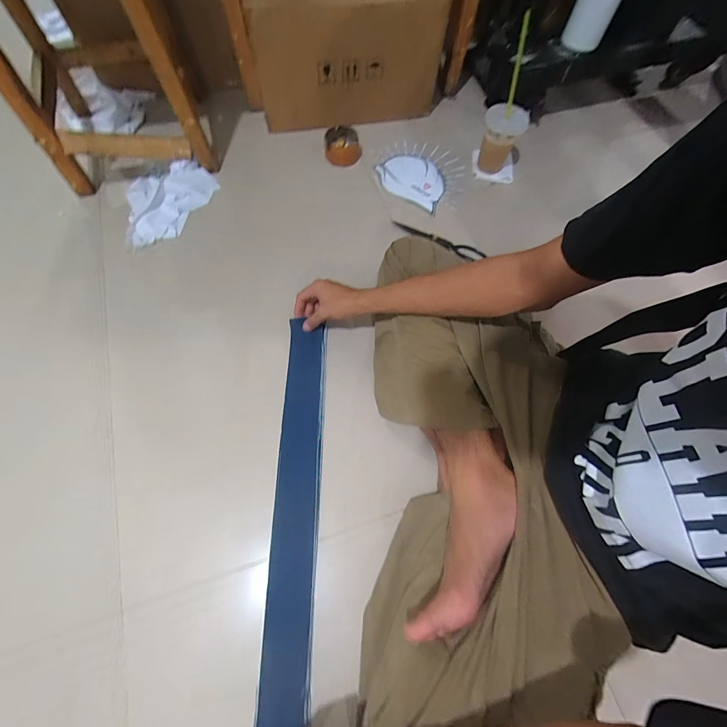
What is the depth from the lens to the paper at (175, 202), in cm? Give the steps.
Edges: (128, 225), (219, 184)
Real size parallel to the image plane ≈ 21.1 cm
Size in pixels = sqrt((219 - 128)^2 + (225 - 184)^2) = 100 px
Focal length ≈ 350 px
Distance = focal length * real size / size in pixels = 350 * 21.1 / 100 = 73.9 cm
